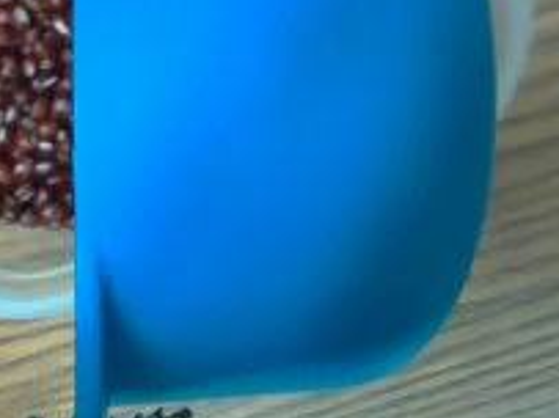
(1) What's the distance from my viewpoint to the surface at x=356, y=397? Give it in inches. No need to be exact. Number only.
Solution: 11
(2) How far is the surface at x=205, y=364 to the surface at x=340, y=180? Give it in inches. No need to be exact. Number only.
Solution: 1
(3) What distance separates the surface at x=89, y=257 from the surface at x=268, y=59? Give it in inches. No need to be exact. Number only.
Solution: 1
